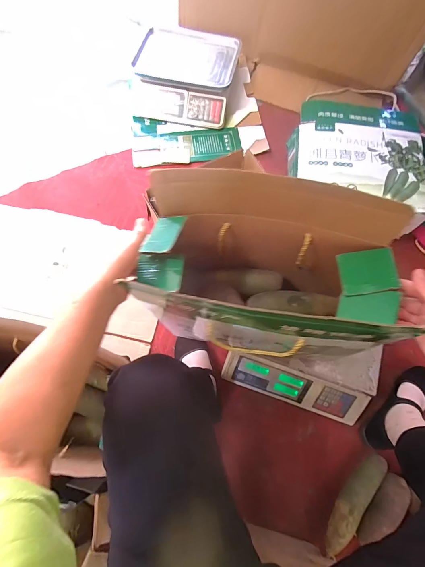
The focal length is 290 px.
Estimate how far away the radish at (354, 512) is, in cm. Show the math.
Edges: (379, 455), (327, 556)
Physical size ≈ 24.8 cm
Size in the image = √((379 − 327)² + (556 − 455)²) = 114 px
Depth = focal length × physical size / size in the image = 290 × 24.8 / 114 = 63.1 cm
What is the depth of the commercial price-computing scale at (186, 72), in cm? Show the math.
Edges: (131, 62), (232, 81)
Physical size ≈ 36.1 cm
Size in the image = √((232 − 131)² + (81 − 62)²) = 103 px
Depth = focal length × physical size / size in the image = 290 × 36.1 / 103 = 101.6 cm
